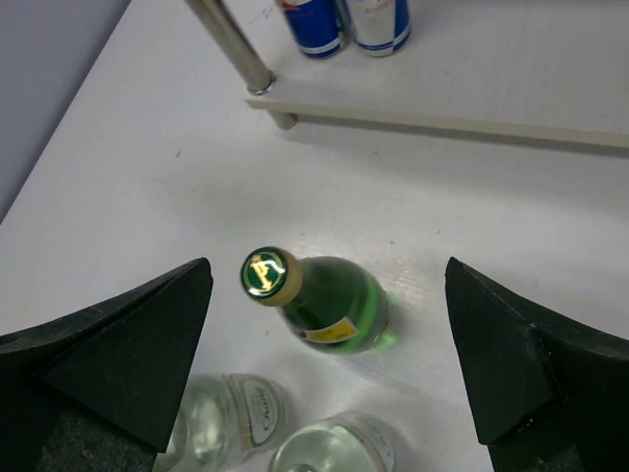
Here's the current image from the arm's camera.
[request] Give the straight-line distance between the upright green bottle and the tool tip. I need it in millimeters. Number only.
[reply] 94
